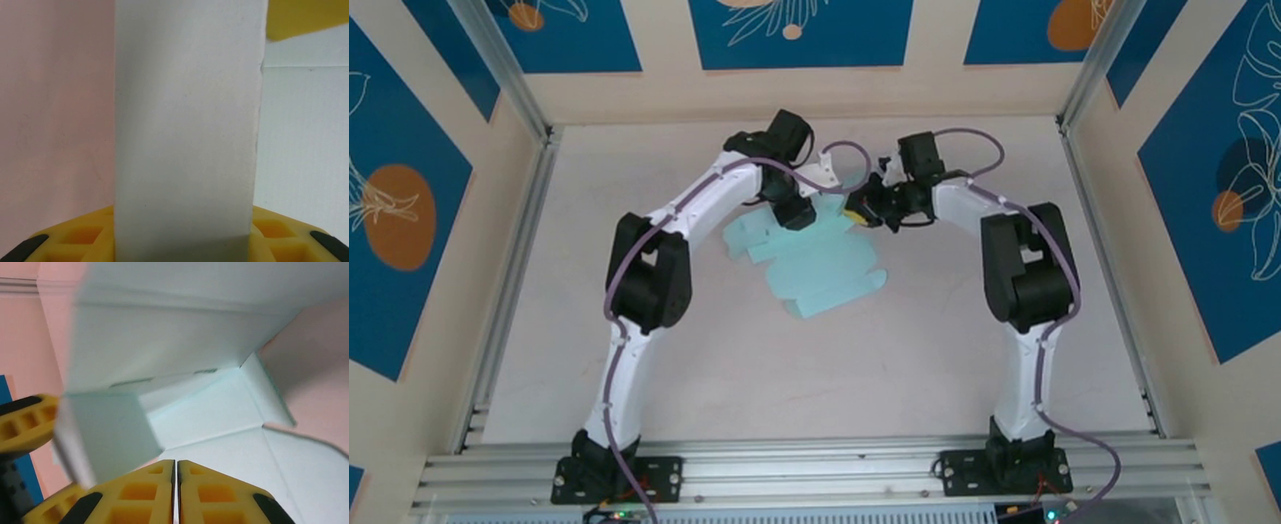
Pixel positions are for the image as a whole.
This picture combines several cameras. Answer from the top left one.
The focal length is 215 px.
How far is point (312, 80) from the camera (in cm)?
13.9
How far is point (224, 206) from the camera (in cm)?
5.8
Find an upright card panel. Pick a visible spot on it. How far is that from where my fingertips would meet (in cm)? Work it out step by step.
Where the fingertips would meet: at (178, 210), depth ≈ 9.4 cm
Upright card panel: at (185, 136), depth ≈ 5.7 cm
Forward = object depth - fingertip depth = 5.7 - 9.4 = -3.7 cm
Right of the fingertips ≈ 0.1 cm
Down from the fingertips ≈ -3.3 cm
Straight-line distance = √(forward² + right² + down²) = √((-3.7)² + 0.1² + (-3.3)²) = 5.0 cm
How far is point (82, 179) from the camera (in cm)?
17.0
